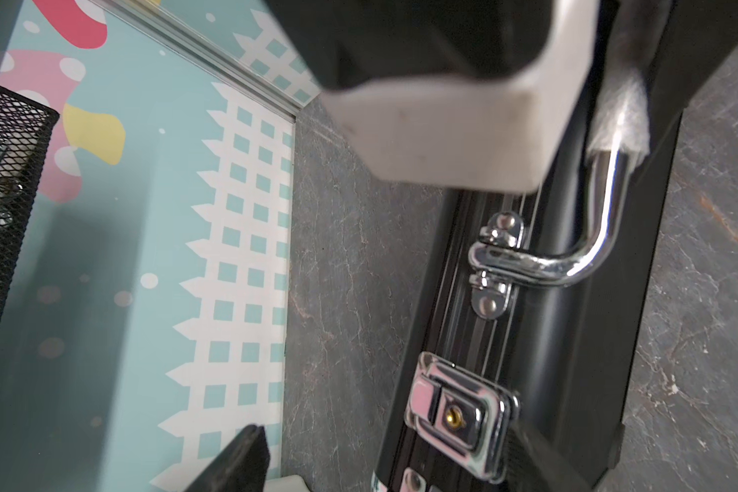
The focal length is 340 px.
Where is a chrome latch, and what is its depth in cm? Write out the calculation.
Position in the image: (461, 411)
Opposite edges: (444, 453), (480, 377)
Apparent size = √((480 - 444)² + (453 - 377)²) = 84 px
Physical size ≈ 2.6 cm
Distance from the camera = focal length × physical size / apparent size = 340 × 2.6 / 84 = 10.5 cm
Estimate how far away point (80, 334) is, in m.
0.410
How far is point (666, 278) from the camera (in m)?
0.256
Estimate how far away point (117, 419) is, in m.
0.416
